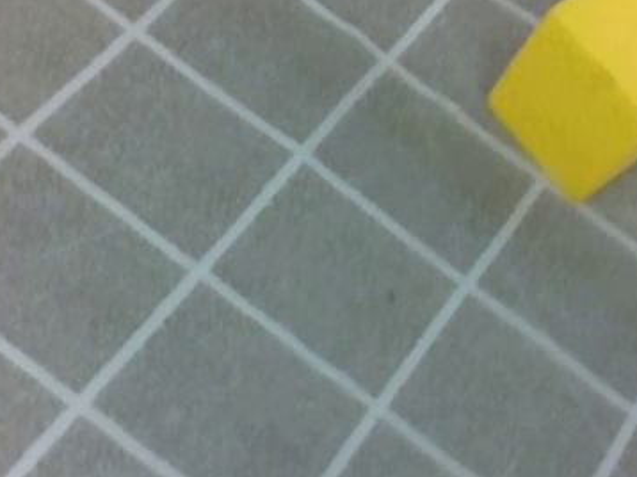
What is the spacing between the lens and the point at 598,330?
0.252m

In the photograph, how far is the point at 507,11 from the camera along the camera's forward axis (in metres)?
0.291

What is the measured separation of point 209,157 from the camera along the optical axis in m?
0.246

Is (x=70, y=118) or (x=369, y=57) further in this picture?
(x=369, y=57)

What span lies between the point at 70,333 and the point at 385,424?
6.8 cm

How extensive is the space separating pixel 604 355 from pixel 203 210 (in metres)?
0.098

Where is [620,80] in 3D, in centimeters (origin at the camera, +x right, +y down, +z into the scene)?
(6.6, -3.4, 24.2)

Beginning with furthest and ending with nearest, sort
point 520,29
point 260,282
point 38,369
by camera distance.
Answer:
point 520,29 > point 260,282 > point 38,369

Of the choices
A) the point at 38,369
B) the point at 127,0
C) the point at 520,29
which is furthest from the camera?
the point at 520,29

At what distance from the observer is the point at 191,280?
23.0cm

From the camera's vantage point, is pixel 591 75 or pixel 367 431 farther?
pixel 591 75

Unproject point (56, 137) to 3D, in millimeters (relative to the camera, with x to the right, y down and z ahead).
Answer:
(-57, -22, 238)

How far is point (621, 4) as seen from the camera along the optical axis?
25.2 cm

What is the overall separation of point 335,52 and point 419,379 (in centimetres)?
8.6

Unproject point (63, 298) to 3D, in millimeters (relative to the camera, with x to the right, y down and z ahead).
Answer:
(-52, 12, 221)

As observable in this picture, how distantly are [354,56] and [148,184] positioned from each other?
65mm

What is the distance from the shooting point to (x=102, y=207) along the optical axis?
233 mm

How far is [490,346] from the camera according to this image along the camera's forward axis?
0.243m

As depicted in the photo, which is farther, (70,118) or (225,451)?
(70,118)

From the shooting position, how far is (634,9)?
25.2 centimetres

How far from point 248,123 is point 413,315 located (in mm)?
59

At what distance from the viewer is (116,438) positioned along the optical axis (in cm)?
21.0

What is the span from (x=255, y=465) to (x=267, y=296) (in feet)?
0.125
